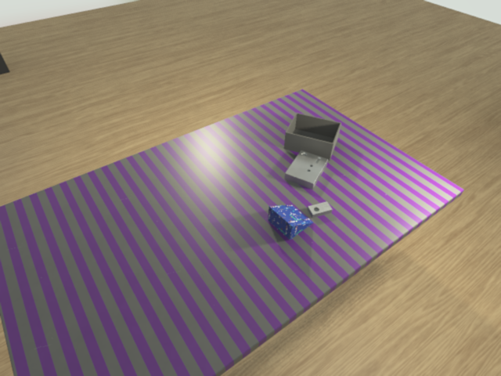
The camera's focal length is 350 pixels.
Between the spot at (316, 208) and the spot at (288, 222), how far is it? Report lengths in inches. 5.7 inches
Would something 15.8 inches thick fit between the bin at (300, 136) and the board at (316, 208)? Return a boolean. false
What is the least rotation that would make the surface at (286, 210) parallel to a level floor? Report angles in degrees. 32 deg
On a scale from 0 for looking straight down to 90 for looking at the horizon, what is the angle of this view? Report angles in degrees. 45 deg
